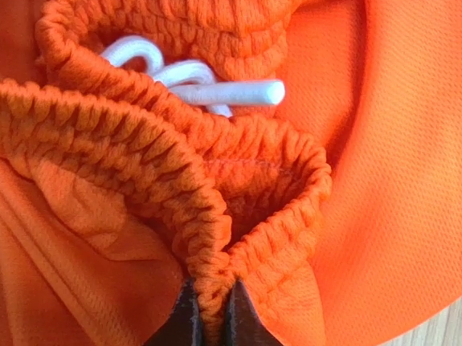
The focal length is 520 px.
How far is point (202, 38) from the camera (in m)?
0.16
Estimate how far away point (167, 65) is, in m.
0.17
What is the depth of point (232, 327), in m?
0.11
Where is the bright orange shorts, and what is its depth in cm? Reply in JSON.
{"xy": [24, 188], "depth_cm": 16.0}
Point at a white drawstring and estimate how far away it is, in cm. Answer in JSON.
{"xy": [189, 78], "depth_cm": 16.4}
